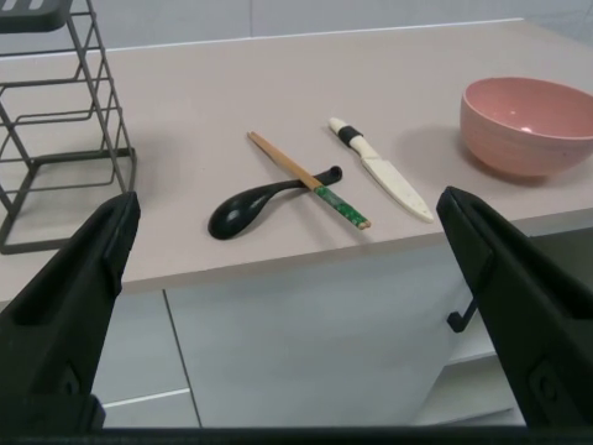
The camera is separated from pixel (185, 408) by 53 centimetres.
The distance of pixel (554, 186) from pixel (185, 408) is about 53 centimetres.
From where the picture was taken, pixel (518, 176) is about 48 centimetres away.
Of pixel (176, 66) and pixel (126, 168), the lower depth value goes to pixel (126, 168).
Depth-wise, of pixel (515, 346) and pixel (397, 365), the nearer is pixel (515, 346).
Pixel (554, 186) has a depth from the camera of 46 centimetres.
